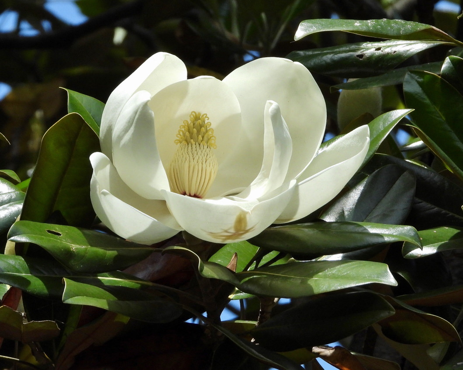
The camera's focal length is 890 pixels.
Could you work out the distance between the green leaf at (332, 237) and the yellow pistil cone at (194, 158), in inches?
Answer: Around 5.0 inches.
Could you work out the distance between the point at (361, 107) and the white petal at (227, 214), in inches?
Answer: Around 12.1 inches.
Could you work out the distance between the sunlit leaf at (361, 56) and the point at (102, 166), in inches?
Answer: Around 10.0 inches.
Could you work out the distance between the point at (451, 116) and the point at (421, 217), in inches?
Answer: Around 3.1 inches.
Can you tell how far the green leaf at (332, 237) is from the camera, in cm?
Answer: It's 56.6 centimetres away.
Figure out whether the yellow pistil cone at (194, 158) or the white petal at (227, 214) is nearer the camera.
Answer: The white petal is in front.
